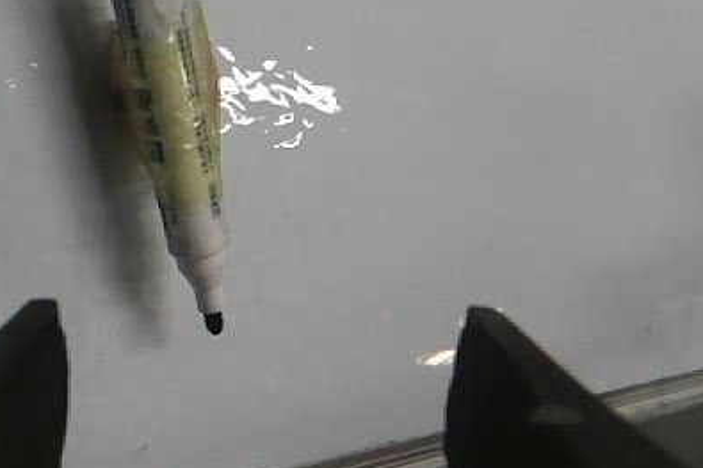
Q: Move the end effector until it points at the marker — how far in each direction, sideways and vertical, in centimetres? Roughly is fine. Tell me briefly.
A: 2 cm to the left and 1 cm up, roughly.
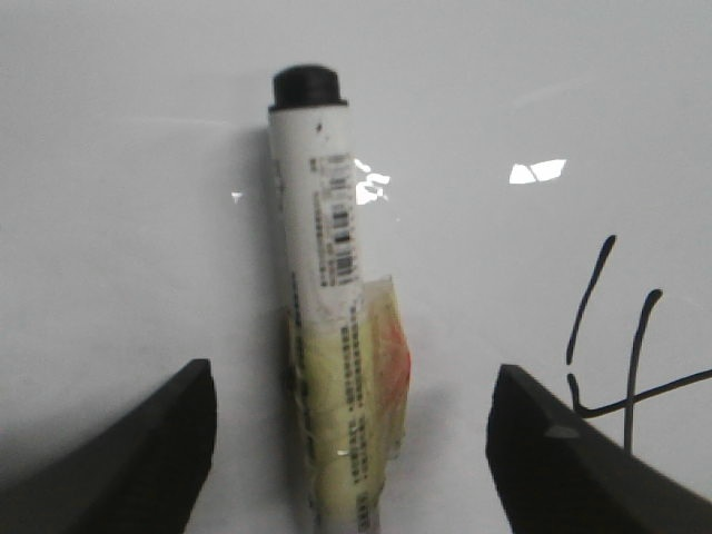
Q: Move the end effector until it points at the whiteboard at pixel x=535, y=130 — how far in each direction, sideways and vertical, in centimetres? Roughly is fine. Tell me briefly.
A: 5 cm to the right and 5 cm up, roughly.
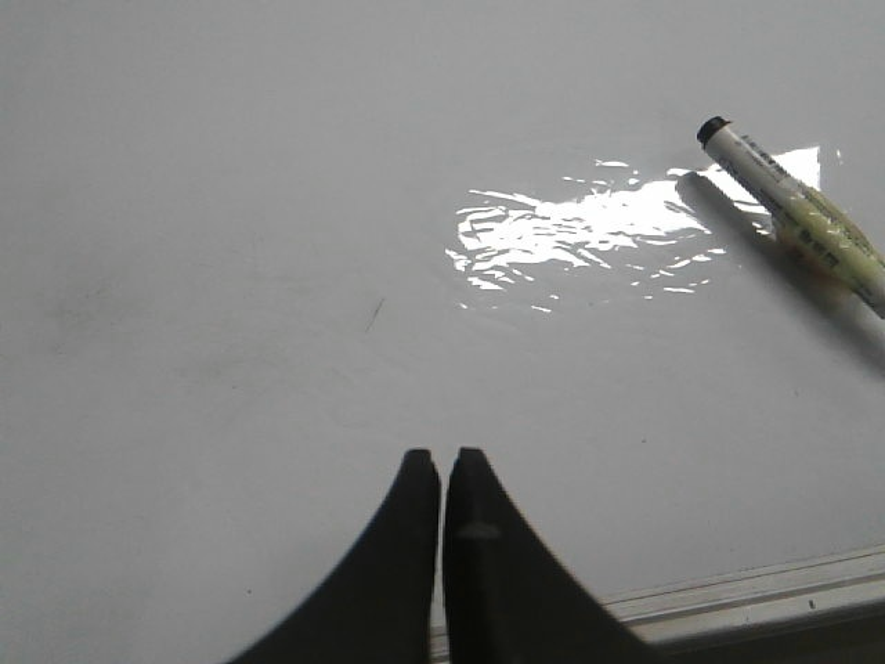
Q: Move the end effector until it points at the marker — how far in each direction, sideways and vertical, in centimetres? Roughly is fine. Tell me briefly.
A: 15 cm to the right and 1 cm up, roughly.
